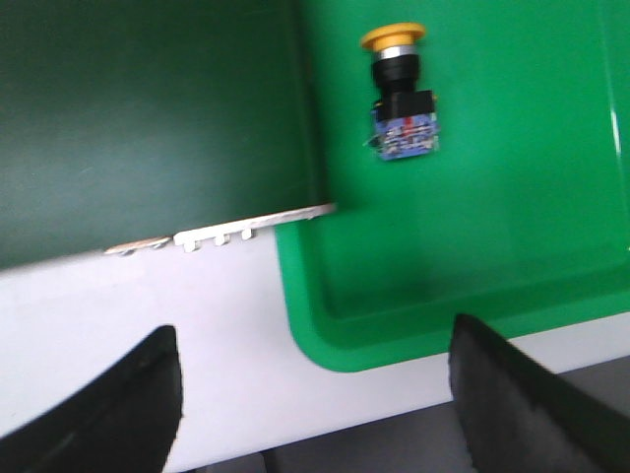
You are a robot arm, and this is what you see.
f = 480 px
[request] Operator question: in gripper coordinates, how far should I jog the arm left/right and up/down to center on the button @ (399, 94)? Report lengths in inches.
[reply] Move the gripper 1.8 in to the right and 1.7 in up.
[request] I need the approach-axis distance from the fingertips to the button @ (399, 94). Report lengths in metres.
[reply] 0.198 m from the fingertips.
